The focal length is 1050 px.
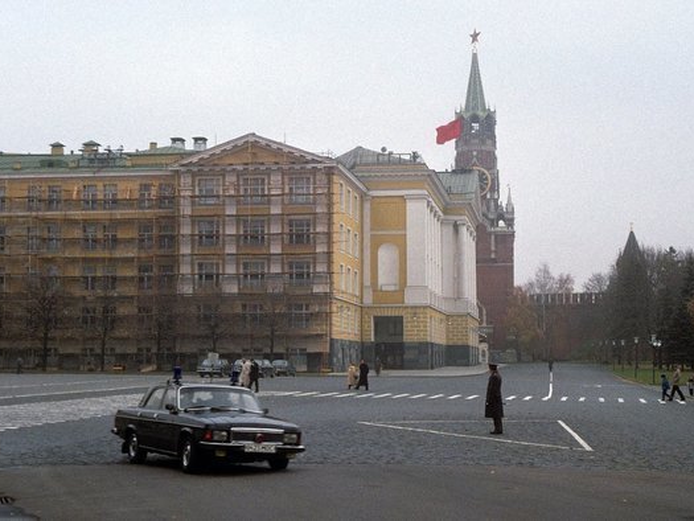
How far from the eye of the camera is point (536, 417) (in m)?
32.9

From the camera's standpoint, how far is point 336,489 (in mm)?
14634

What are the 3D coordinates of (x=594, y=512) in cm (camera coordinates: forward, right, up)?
(1259, 296, -302)

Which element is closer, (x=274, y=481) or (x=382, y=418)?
(x=274, y=481)

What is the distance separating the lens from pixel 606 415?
34.0m

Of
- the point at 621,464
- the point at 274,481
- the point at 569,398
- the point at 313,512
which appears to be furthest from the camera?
the point at 569,398

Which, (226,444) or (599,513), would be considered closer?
(599,513)

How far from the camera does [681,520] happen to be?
39.8 ft

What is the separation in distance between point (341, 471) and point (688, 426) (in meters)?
15.9

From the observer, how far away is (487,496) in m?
14.0

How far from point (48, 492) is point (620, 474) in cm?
902

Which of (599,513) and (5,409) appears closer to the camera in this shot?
(599,513)

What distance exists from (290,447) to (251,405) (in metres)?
1.53

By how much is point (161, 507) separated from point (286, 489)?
2210 mm

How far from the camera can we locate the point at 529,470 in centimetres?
1760

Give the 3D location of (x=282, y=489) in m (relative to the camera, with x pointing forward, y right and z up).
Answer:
(14.64, -0.90, -3.19)

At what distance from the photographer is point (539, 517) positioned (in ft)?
39.8

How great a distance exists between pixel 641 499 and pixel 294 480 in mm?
5061

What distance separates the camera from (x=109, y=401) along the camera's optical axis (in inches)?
1564

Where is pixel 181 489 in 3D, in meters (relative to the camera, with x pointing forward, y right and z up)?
(14.68, -2.30, -3.20)

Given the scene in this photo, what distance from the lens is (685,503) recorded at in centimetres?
1364

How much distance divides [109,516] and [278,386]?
46.0 meters

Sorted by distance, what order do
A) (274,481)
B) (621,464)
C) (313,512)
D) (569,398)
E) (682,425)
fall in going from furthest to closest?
(569,398), (682,425), (621,464), (274,481), (313,512)
